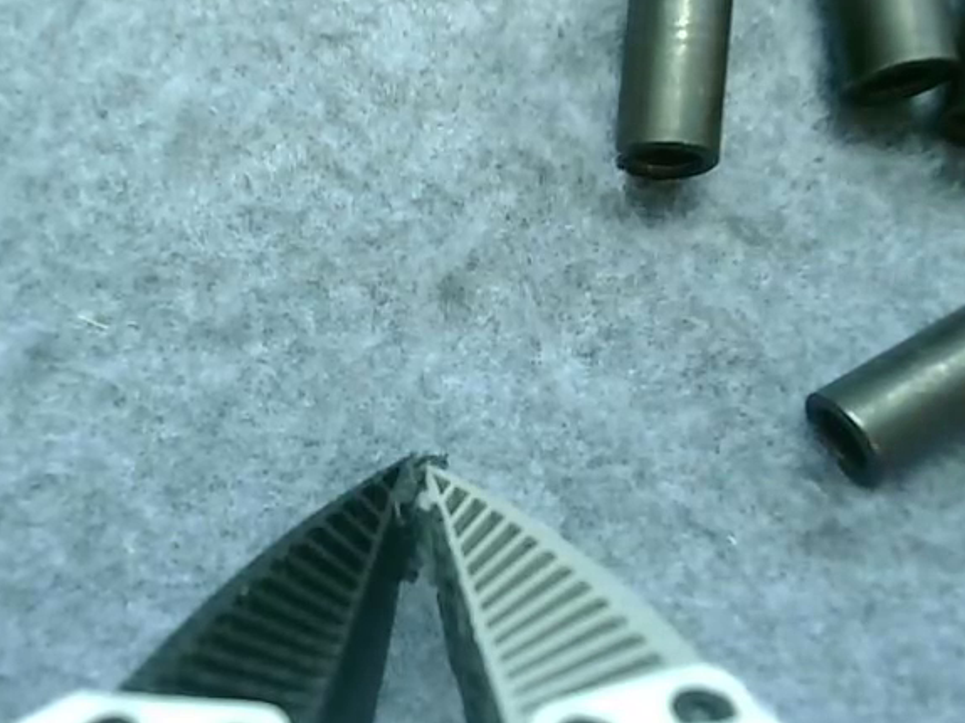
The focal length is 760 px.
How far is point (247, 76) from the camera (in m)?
0.14
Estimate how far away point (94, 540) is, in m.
0.14
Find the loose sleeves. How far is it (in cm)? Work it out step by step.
Location: (674, 68)
Edges: (622, 65), (725, 74)
Span in pixels = sqrt((725 - 622)^2 + (74 - 65)^2) = 103 px
Physical span ≈ 1.7 cm
Depth = focal length * physical span / span in pixels = 760 * 1.7 / 103 = 12.5 cm
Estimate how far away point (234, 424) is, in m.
0.14
